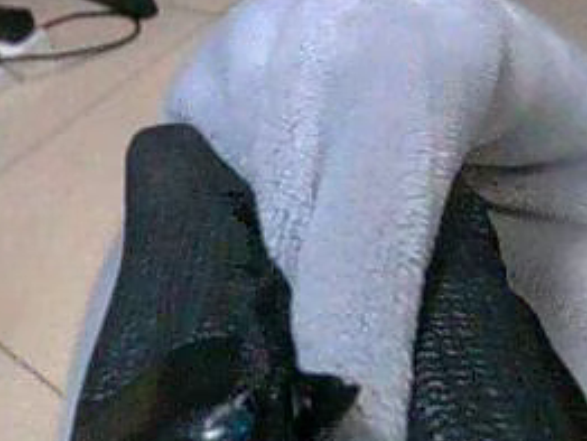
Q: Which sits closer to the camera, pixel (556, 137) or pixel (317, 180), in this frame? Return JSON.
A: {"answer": "pixel (317, 180)"}
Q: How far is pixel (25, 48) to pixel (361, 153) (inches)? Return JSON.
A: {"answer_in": 49.9}
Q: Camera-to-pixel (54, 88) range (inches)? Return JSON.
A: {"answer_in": 47.7}
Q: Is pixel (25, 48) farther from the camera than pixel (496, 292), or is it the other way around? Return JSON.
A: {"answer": "pixel (25, 48)"}
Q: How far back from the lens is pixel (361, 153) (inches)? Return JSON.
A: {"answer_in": 2.6}
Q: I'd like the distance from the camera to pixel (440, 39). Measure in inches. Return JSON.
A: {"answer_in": 2.9}
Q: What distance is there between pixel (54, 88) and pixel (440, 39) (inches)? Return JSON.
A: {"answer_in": 47.2}
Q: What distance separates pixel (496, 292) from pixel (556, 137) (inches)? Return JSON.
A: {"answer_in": 1.7}
